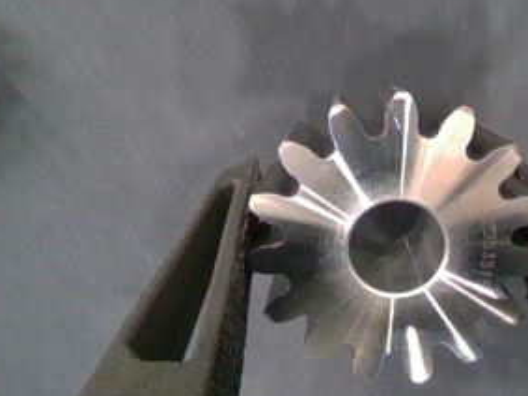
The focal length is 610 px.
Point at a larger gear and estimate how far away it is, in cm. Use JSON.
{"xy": [394, 256], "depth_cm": 10.9}
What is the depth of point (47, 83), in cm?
15.2
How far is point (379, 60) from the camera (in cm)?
15.0
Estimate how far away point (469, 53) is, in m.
0.150
